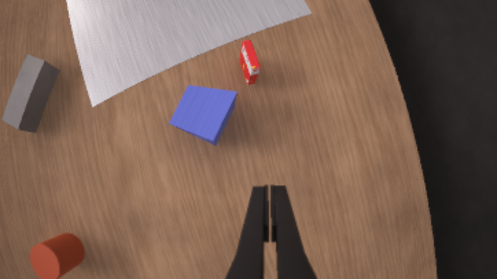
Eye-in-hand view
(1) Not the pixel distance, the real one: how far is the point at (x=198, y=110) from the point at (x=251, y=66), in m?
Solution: 0.063 meters.
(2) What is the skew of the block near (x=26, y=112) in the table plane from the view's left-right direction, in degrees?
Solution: 70°.
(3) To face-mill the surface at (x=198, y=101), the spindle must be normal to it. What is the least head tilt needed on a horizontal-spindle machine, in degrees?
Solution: 42°.
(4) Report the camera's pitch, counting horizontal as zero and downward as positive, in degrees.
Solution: 83°.
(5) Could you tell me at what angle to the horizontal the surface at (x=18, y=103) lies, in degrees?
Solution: 2°.
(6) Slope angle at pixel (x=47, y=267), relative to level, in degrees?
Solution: 0°.
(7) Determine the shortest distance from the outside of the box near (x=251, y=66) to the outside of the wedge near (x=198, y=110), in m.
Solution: 0.026 meters.
